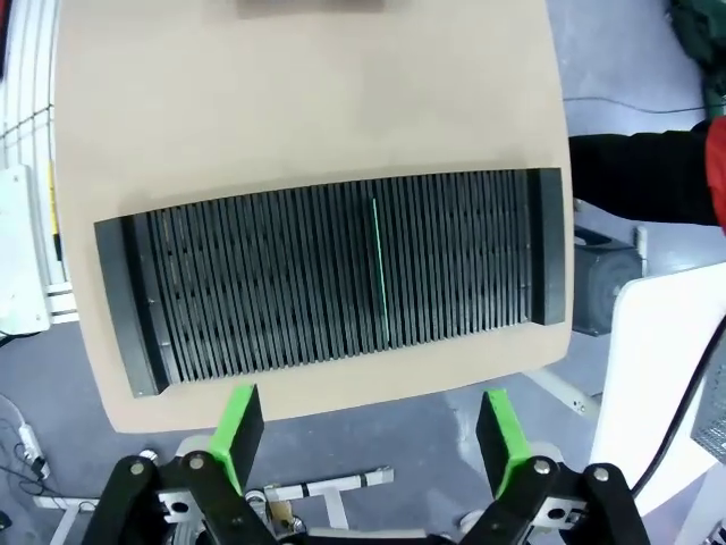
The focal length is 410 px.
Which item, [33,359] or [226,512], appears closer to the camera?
[226,512]

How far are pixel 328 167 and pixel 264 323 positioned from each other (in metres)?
0.168

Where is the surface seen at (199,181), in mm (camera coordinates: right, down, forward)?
(-163, -103, 374)

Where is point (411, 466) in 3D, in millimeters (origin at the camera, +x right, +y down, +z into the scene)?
(201, 751, 1555)

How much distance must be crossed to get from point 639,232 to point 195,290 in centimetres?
186.6

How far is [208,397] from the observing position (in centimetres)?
41.6

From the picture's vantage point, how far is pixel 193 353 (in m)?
0.385

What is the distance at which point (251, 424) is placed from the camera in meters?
0.126

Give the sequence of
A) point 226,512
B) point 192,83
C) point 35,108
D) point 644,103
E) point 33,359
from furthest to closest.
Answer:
1. point 644,103
2. point 33,359
3. point 35,108
4. point 192,83
5. point 226,512

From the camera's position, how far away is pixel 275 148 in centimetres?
38.3

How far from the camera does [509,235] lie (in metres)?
0.428

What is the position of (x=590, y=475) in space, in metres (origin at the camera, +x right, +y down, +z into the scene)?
(0.059, 0.050, 0.086)

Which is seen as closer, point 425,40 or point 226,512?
point 226,512

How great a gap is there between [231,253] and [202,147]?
4.47 inches

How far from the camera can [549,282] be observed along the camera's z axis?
1.392ft

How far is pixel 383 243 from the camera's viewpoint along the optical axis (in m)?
0.402

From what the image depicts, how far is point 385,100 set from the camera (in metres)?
0.395

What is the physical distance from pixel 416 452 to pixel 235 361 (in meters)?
1.348

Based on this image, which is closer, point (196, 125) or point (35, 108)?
point (196, 125)

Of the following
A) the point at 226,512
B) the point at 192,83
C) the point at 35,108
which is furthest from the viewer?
the point at 35,108

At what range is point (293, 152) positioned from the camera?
0.388 meters

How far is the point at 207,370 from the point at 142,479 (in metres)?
0.327

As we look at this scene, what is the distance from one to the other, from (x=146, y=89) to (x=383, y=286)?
0.324 m
